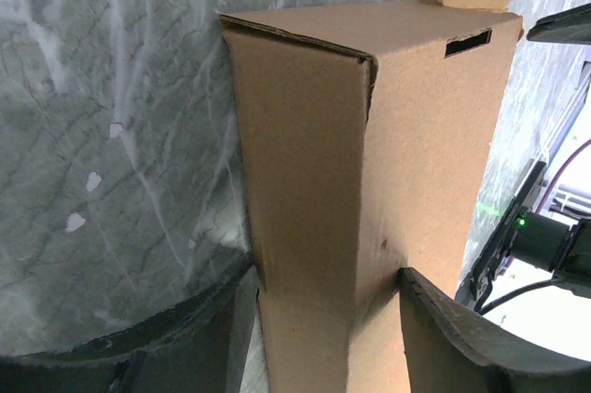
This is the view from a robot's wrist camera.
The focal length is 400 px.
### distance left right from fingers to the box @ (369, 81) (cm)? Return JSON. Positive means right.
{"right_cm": 1}

